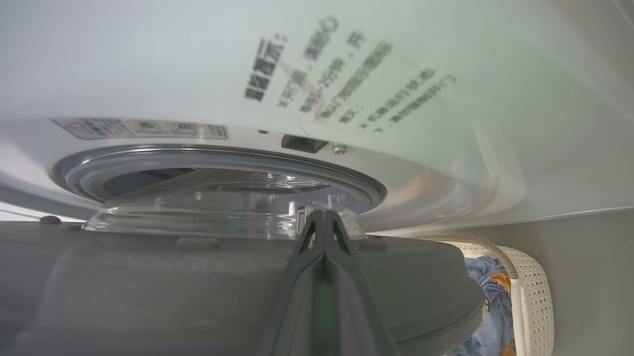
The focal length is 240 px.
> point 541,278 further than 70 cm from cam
No
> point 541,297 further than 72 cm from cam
No
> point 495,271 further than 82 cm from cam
No
